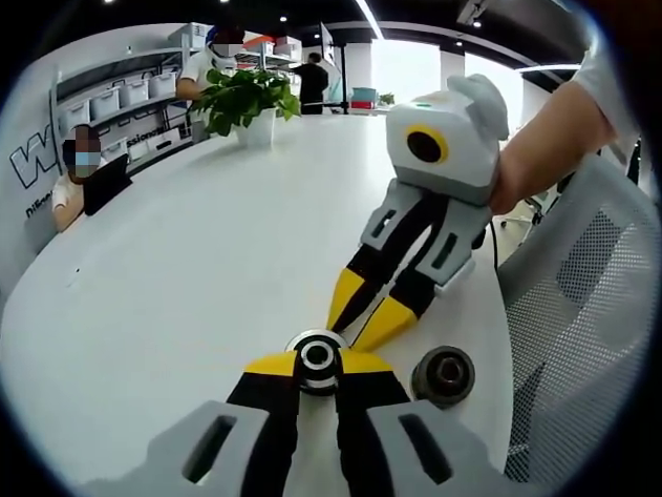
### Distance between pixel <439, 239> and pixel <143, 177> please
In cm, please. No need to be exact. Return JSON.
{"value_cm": 95}

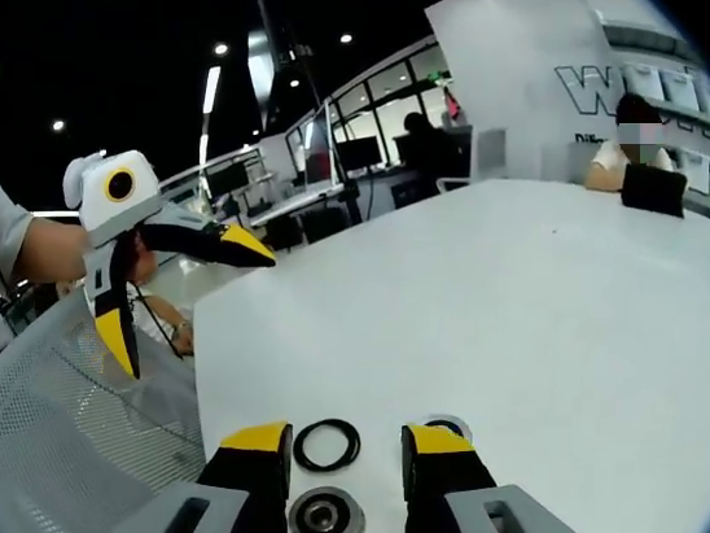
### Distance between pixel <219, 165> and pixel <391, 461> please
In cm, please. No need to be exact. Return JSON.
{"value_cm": 506}

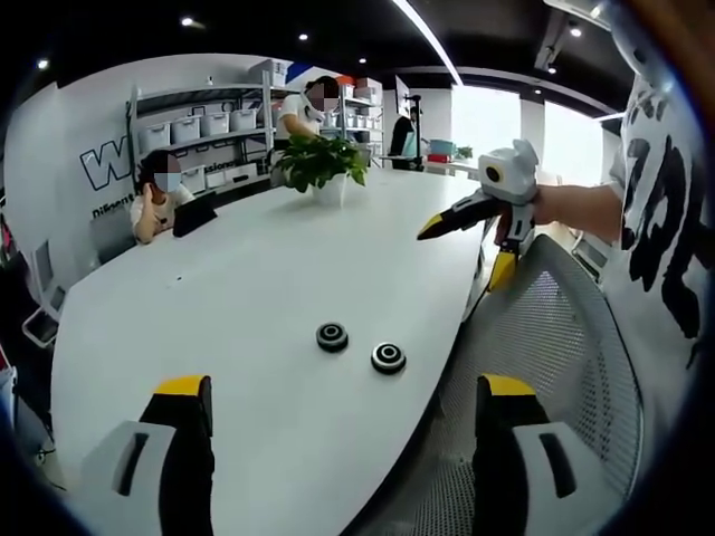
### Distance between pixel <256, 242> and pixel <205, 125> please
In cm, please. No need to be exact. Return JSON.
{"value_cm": 198}

